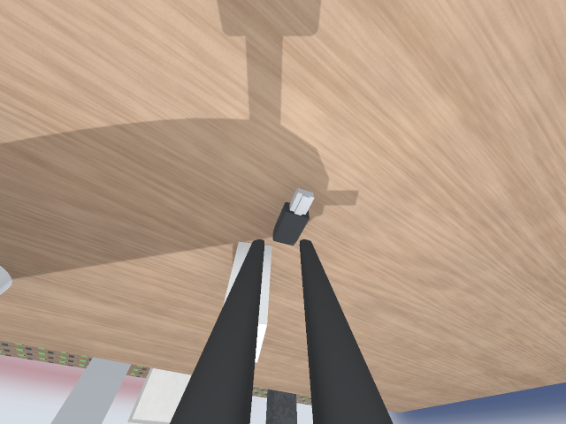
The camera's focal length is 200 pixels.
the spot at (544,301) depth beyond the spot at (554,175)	95 millimeters
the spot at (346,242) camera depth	170 millimeters
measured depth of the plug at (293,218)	138 millimeters
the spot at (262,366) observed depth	360 millimeters
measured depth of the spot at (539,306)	234 millimeters
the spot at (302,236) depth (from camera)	166 millimeters
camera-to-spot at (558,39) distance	91 millimeters
